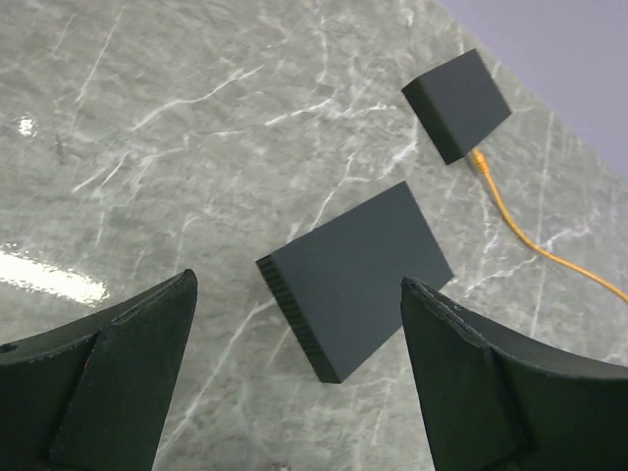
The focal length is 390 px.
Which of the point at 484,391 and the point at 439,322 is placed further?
the point at 439,322

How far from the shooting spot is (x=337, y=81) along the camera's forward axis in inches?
14.60

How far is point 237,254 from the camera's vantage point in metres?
0.268

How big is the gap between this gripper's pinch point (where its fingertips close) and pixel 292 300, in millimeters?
110

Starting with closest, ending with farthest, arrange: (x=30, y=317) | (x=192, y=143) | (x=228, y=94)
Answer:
1. (x=30, y=317)
2. (x=192, y=143)
3. (x=228, y=94)

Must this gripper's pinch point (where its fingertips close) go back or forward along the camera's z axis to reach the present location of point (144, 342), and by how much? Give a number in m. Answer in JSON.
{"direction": "back", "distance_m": 0.044}

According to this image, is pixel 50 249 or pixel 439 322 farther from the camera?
pixel 50 249

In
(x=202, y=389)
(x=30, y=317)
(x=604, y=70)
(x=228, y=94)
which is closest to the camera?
(x=30, y=317)

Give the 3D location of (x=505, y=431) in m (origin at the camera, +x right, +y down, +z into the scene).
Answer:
(0.035, 0.035, 0.069)

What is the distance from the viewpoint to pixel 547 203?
547 millimetres

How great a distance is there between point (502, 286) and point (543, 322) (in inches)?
3.25

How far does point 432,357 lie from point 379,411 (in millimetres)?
212

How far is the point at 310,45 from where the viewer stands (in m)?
0.365

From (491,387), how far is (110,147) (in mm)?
247

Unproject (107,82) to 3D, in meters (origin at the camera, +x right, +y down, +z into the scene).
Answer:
(-0.134, -0.102, 0.249)

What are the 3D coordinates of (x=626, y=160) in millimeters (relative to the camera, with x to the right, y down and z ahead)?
(598, -148, 723)

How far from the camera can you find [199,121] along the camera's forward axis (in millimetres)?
279

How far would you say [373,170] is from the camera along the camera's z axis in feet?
1.200

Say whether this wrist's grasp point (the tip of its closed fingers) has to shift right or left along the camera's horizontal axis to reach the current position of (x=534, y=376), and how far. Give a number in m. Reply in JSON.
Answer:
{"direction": "right", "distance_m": 0.041}

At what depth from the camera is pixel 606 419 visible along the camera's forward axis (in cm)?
5.0

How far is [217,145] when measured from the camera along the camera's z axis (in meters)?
0.282

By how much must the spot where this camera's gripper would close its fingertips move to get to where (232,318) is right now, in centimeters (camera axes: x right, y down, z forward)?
(-4.7, 3.5, 10.4)

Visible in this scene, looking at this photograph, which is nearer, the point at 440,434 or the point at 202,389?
the point at 440,434

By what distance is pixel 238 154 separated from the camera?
0.950 ft

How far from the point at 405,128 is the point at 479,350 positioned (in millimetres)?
365

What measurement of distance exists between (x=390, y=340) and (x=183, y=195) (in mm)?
200

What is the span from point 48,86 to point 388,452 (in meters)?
0.341
